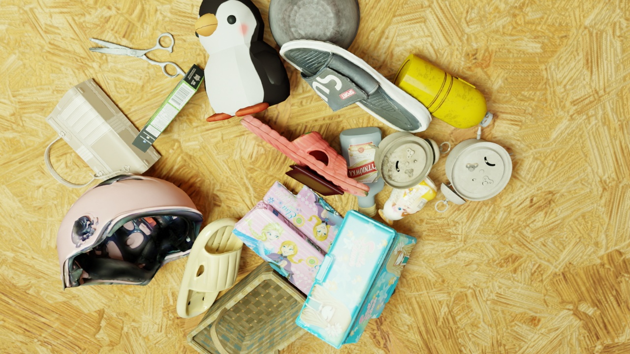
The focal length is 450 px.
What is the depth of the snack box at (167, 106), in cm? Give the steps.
Opposite edges: (201, 68), (137, 147)
Actual size across the line of sight ≈ 16.8 cm
Size in pixels = √((201 - 137)² + (147 - 68)²) = 102 px
Depth = focal length · actual size / size in pixels = 450 · 16.8 / 102 = 74.1 cm
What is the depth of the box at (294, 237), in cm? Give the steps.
Opposite edges: (238, 221), (312, 285)
Actual size across the line of sight ≈ 17.9 cm
Size in pixels = √((312 - 238)² + (285 - 221)²) = 98 px
Depth = focal length · actual size / size in pixels = 450 · 17.9 / 98 = 82.2 cm
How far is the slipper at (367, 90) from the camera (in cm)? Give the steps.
Opposite edges: (289, 41), (414, 132)
Actual size across the line of sight ≈ 23.8 cm
Size in pixels = √((414 - 289)² + (132 - 41)²) = 155 px
Depth = focal length · actual size / size in pixels = 450 · 23.8 / 155 = 69.1 cm
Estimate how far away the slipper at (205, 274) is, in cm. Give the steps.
Opposite edges: (224, 218), (200, 314)
Actual size across the line of sight ≈ 19.0 cm
Size in pixels = √((224 - 200)² + (314 - 218)²) = 99 px
Depth = focal length · actual size / size in pixels = 450 · 19.0 / 99 = 86.4 cm
